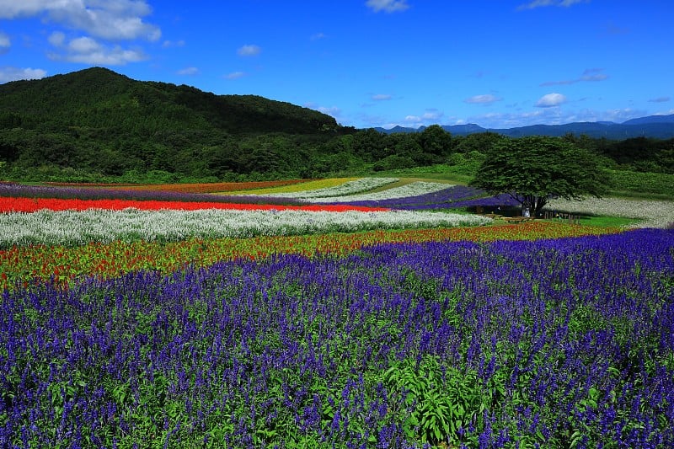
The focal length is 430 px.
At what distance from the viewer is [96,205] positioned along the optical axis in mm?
18219

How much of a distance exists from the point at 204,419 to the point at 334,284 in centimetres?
353

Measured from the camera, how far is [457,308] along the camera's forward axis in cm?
580

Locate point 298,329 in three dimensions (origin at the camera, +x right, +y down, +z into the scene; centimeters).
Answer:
(-42, 117, 474)

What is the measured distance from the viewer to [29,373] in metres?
3.88

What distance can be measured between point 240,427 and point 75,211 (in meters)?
15.8

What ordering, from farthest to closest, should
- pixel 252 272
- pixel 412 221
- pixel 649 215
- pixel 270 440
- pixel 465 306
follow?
1. pixel 649 215
2. pixel 412 221
3. pixel 252 272
4. pixel 465 306
5. pixel 270 440

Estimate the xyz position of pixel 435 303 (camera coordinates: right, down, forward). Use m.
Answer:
(1.34, 1.08, 5.81)

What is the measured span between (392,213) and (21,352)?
19.0 metres

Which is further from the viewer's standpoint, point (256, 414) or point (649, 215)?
point (649, 215)

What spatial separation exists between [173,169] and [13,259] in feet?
210

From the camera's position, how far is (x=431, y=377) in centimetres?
383

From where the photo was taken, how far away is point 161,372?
3.85 meters

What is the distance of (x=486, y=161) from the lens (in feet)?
90.2

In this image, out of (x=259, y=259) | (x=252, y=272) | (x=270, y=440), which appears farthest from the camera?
(x=259, y=259)

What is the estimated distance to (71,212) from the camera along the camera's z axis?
1520cm

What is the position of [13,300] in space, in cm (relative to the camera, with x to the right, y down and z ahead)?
(-421, 99, 557)

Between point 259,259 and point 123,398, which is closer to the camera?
point 123,398

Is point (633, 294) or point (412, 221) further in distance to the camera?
point (412, 221)

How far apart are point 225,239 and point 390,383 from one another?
383 inches

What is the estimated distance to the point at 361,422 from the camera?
327cm

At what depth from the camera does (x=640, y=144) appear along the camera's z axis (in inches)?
3073

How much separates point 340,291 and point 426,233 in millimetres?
10090
